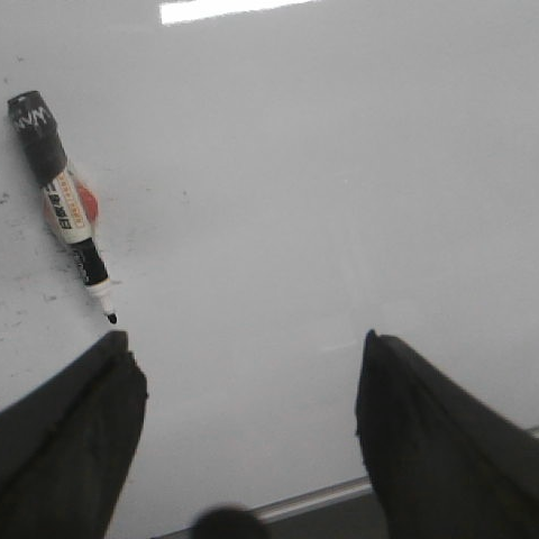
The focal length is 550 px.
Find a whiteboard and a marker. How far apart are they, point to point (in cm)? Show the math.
Whiteboard: pixel (317, 173), depth: about 34.8 cm
Marker: pixel (30, 115), depth: about 27.5 cm
Difference in the image plane: about 15.2 cm
Depth difference = 34.8 - 27.5 = 7.3 cm
Straight-line distance = sqrt(difference in the image plane^2 + depth difference^2) = sqrt(15.2^2 + 7.3^2) = 16.9 cm
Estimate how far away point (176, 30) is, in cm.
30.0
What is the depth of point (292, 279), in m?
0.370
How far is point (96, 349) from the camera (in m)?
0.106
